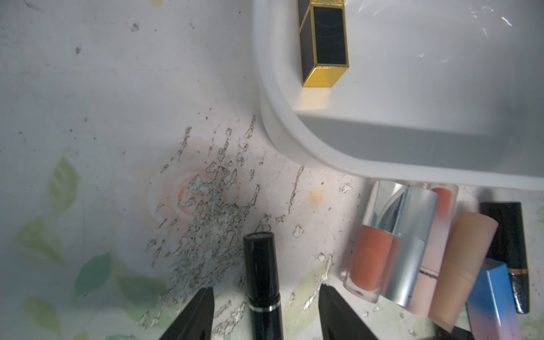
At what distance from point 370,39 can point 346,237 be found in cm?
14.2

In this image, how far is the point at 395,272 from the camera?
0.414 ft

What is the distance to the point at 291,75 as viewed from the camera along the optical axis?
0.450 ft

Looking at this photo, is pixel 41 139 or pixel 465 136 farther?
pixel 465 136

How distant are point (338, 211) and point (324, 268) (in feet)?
0.131

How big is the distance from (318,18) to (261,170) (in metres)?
0.094

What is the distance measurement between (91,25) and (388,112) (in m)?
0.211

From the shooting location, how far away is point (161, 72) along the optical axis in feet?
0.412

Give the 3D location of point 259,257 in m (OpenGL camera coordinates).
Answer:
(-0.004, -0.043, -0.115)

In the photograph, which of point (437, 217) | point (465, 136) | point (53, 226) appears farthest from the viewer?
point (465, 136)

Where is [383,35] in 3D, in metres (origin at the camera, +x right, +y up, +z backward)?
(0.091, 0.106, -0.147)

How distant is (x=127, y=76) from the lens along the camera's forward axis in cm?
12.2

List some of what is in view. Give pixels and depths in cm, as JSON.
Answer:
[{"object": "black lipstick", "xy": [261, 264], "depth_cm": 11.4}]

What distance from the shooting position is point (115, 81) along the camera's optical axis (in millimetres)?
121

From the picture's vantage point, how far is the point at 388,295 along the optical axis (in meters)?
0.125

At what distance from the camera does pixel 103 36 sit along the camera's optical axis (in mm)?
121

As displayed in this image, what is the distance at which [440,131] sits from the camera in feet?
0.505

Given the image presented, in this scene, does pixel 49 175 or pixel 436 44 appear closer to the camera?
pixel 49 175
